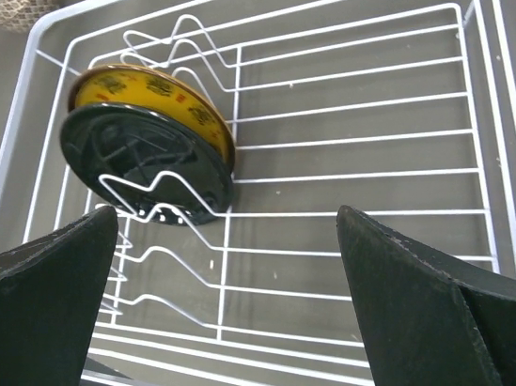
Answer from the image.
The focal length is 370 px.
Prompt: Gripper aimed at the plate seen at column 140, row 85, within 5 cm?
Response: No.

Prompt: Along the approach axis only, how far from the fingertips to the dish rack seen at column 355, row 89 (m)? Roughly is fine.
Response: 0.18 m along the approach axis.

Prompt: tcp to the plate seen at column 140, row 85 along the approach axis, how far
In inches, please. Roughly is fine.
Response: The plate seen at column 140, row 85 is 6 in ahead.

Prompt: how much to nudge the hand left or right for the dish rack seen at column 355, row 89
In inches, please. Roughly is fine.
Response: Close to 4 in right.

